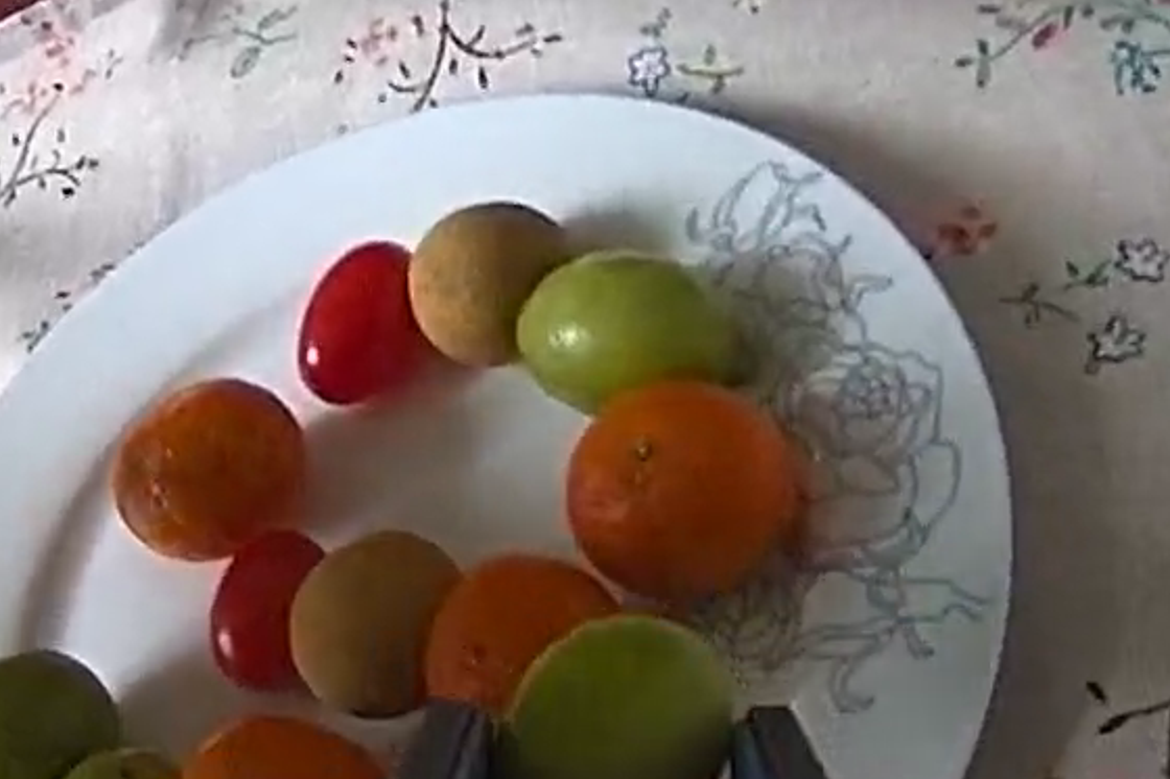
Real-world size check: the green fruit seen at (617, 721) or the orange seen at (675, 475), which is smaller? Format: JSON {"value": "green fruit"}
Is the orange seen at (675, 475) supposed to come closer to the camera or go farther from the camera to get to the green fruit seen at (617, 721)? Format: JSON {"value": "closer"}
In the image, should the green fruit seen at (617, 721) move up or down to reach the orange seen at (675, 475)? Format: JSON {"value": "up"}
